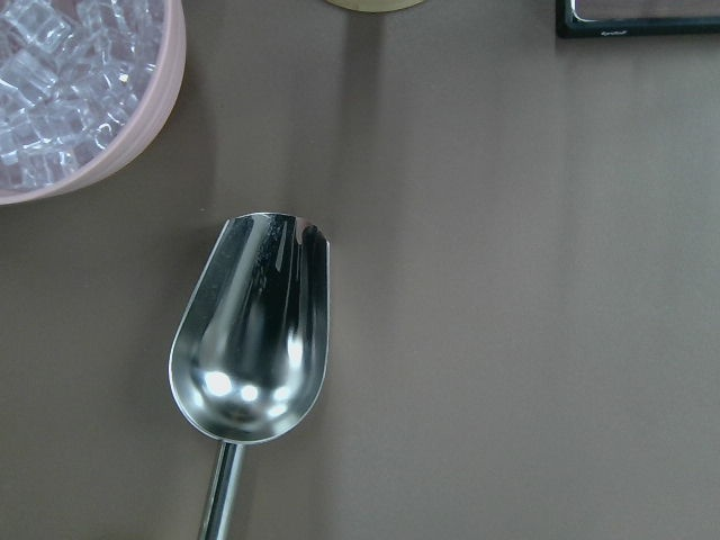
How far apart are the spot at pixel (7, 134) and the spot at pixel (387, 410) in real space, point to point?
Estimated: 29.4 cm.
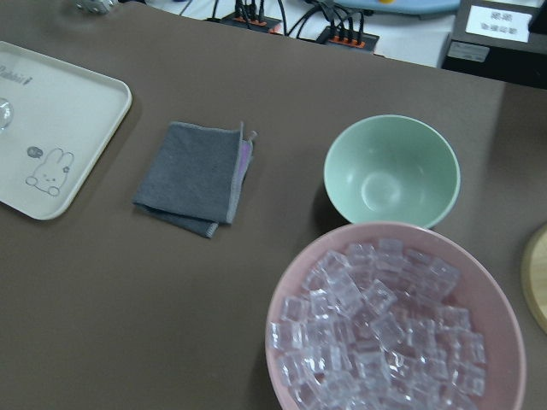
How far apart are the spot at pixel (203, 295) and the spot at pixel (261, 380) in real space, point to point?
Estimated: 11.2 cm.
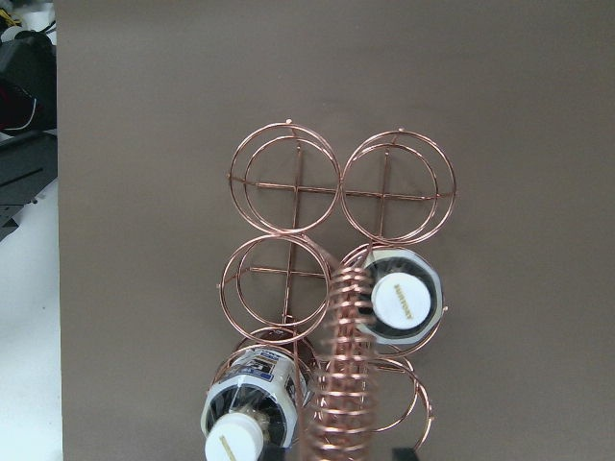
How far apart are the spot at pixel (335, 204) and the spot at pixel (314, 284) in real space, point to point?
Estimated: 8.7 cm.
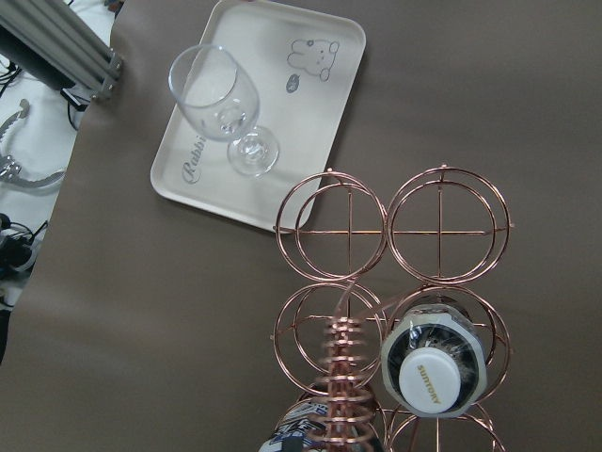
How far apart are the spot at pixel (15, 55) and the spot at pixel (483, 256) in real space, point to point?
Estimated: 72.0 cm.
